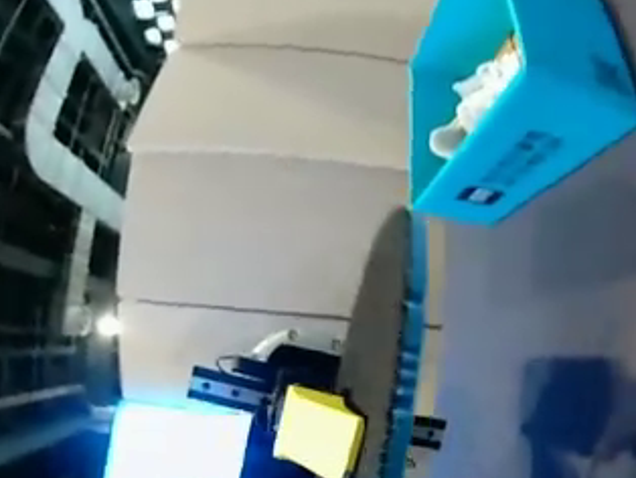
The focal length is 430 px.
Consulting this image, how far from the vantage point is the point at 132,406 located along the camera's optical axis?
1.676m

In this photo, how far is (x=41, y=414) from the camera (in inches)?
177.27

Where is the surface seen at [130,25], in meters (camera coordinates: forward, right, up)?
(5.036, -2.547, 3.113)

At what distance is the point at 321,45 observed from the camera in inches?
84.12

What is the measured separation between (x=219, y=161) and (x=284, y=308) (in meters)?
0.713

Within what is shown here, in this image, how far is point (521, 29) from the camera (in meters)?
0.320

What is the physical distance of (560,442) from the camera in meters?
0.378

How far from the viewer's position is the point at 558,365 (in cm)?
41.9

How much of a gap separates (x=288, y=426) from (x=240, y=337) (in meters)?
1.761

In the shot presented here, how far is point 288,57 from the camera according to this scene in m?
2.102

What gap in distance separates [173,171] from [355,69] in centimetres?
103.1

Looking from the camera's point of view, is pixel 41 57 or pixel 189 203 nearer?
pixel 189 203

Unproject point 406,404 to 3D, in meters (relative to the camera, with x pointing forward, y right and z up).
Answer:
(0.088, 0.020, -0.036)

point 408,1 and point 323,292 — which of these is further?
point 408,1

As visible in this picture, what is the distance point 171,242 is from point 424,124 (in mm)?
1418

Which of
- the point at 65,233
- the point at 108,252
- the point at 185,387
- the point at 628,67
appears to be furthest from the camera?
the point at 108,252

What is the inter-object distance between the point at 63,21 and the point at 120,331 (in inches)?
180.93

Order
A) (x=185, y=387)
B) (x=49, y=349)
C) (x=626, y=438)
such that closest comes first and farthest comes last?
(x=626, y=438) < (x=185, y=387) < (x=49, y=349)

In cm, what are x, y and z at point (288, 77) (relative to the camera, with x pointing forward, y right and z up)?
(202.7, -14.6, 81.1)

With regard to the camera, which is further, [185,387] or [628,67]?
[185,387]

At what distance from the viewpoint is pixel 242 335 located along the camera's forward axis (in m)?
1.827

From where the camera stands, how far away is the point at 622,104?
0.316 m

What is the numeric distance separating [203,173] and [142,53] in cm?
480.5
